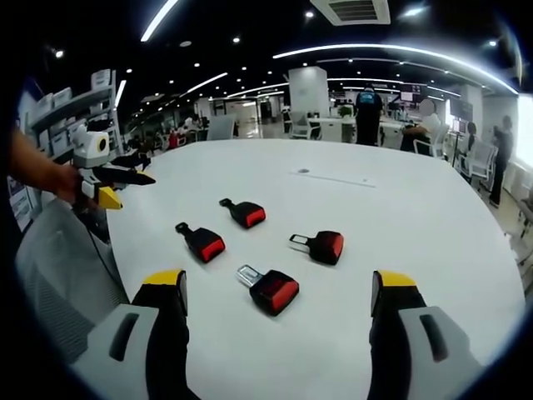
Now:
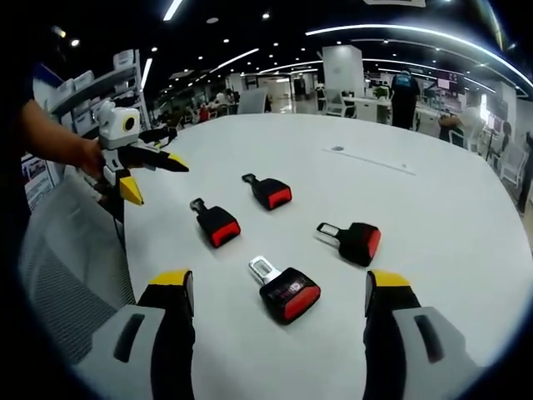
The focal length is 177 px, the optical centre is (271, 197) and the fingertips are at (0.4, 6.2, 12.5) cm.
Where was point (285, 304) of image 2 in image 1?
[273, 297]
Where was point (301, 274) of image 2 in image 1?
[281, 274]
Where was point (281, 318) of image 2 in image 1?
[270, 310]
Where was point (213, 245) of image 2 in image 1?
[203, 260]
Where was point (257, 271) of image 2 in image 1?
[244, 277]
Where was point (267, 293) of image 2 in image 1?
[256, 290]
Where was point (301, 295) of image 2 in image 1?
[285, 289]
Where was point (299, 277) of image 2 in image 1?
[280, 275]
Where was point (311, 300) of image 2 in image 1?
[292, 293]
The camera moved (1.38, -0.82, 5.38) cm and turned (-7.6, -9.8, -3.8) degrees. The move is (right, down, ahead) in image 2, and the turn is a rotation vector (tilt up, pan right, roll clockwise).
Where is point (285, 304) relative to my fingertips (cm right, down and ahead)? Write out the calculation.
Same point in image 1: (273, 297)
Lens distortion: large, but it has little effect on this depth
Corrected for the turn = (273, 297) rotated by (7.6, 9.8, 3.8) degrees = (297, 270)
Shift in y = 270 - 304 = -34 px
Pixels from centre = 270 - 197 = 73 px
Depth = (focal length * move down - pixels from centre * move ahead) / shift = (177 * (-0.82) - 73 * 5.38) / (-34) = (-145.14 - 392.74) / (-34) = -537.88 / (-34) = 15.8 cm
Right of the camera: about 1.5 cm
Down from the camera: about 11.1 cm
Offset = (right, down, depth) - fingertips = (1.5, 11.1, 15.8) - (0.4, 6.2, 12.5) = (1.1, 4.9, 3.3) cm
Between the fingers? no
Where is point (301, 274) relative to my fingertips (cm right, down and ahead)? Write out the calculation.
Same point in image 1: (281, 274)
Lens distortion: small
Corrected for the turn = (281, 274) rotated by (7.6, 9.8, 3.8) degrees = (306, 250)
Shift in y = 250 - 274 = -24 px
Pixels from centre = 250 - 197 = 53 px
Depth = (focal length * move down - pixels from centre * move ahead) / shift = (177 * (-0.82) - 53 * 5.38) / (-24) = (-145.14 - 285.14) / (-24) = -430.28 / (-24) = 17.9 cm
Right of the camera: about 3.2 cm
Down from the camera: about 8.5 cm
Offset = (right, down, depth) - fingertips = (3.2, 8.5, 17.9) - (0.4, 6.2, 12.5) = (2.8, 2.3, 5.4) cm
Between the fingers? no
